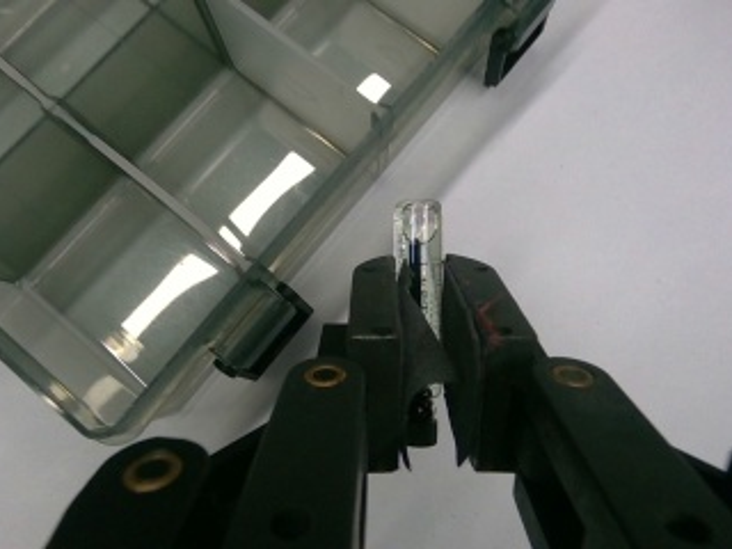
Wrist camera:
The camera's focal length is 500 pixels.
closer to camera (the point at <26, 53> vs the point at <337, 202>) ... the point at <337, 202>
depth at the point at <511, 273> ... 15.5 centimeters
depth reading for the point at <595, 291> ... 15.4 centimeters
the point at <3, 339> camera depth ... 11.5 centimeters
